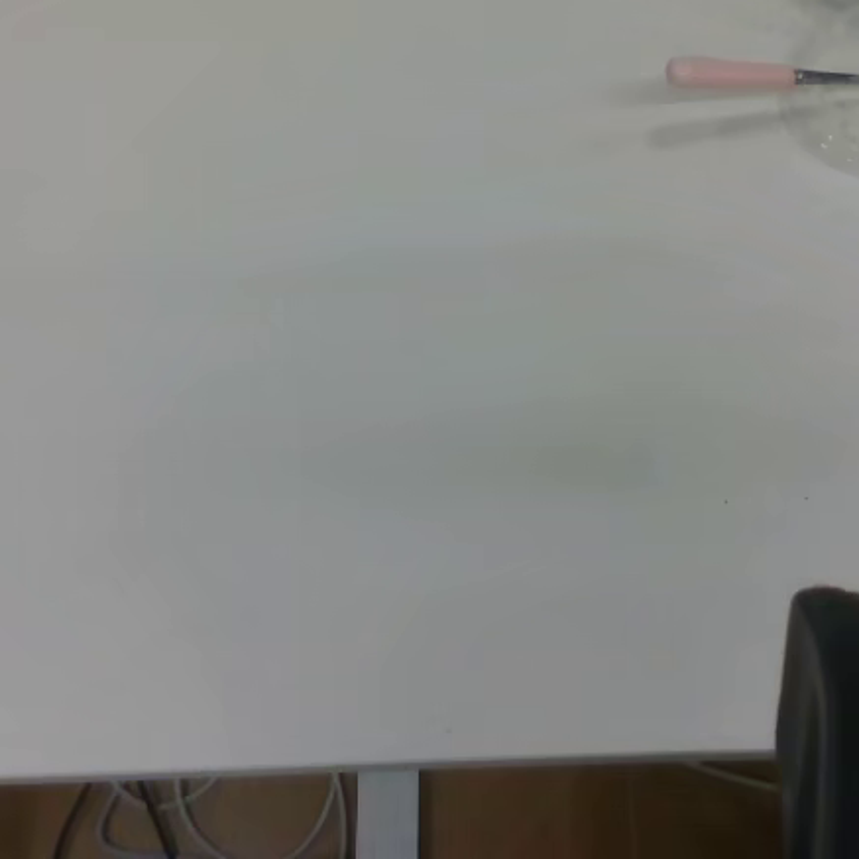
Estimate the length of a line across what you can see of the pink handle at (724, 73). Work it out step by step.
Physical span: about 5.8 cm
Endpoints: (667, 72), (792, 75)
Span in the image = sqrt((792 - 667)^2 + (75 - 72)^2) = 125 px
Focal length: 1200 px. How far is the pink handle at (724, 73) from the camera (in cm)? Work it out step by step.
Distance from the camera = focal length * physical span / span in the image = 1200 * 5.8 / 125 = 55.7 cm
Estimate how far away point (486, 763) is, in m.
0.455
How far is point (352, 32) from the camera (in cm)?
60.5
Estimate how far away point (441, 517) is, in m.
0.494
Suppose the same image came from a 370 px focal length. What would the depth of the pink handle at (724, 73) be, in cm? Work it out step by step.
Distance from the camera = focal length * physical span / span in the image = 370 * 5.8 / 125 = 17.2 cm
